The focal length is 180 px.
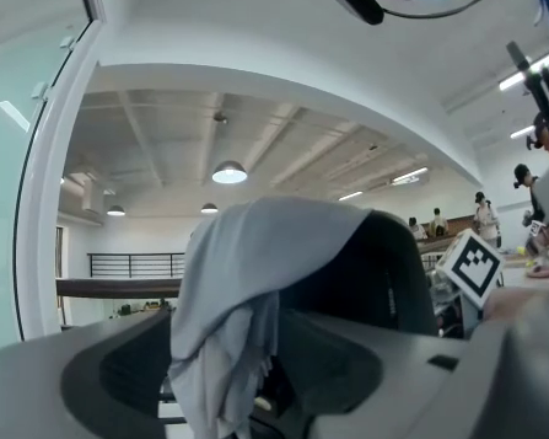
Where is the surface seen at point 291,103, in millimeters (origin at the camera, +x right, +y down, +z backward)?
(158, -856, -1278)

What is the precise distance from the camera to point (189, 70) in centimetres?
82.0

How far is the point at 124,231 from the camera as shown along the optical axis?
4.668 m

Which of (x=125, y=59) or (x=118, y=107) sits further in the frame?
(x=118, y=107)

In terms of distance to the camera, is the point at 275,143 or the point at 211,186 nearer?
the point at 275,143

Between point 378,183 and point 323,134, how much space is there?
3.144m

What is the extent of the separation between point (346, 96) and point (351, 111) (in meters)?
0.155

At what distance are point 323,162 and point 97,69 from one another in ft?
18.852

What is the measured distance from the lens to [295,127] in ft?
13.124

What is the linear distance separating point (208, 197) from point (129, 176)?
2.680 metres

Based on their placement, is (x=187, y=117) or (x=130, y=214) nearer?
(x=187, y=117)

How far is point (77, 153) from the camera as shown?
96.79 inches

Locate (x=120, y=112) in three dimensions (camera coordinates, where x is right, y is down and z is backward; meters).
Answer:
(-2.425, -1.828, -2.120)

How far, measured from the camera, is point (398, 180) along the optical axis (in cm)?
580.4

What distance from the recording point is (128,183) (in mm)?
4502

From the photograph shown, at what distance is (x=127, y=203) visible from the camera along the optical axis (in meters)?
4.745

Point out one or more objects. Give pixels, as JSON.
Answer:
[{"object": "clothing", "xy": [231, 300]}, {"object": "chair", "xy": [385, 280]}]

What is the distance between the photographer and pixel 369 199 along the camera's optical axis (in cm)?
692.4
